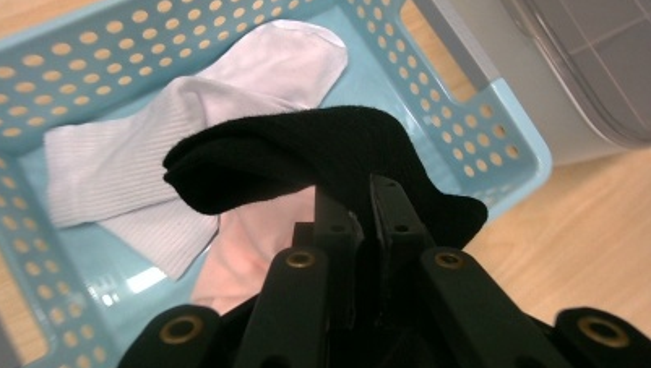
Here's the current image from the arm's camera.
front-most of the basket seen at column 499, row 124, point column 315, row 62	the basket seen at column 499, row 124
further back: point column 405, row 99 or point column 142, row 20	point column 405, row 99
true distance the basket seen at column 499, row 124 to the white sock seen at column 138, row 159	23 centimeters
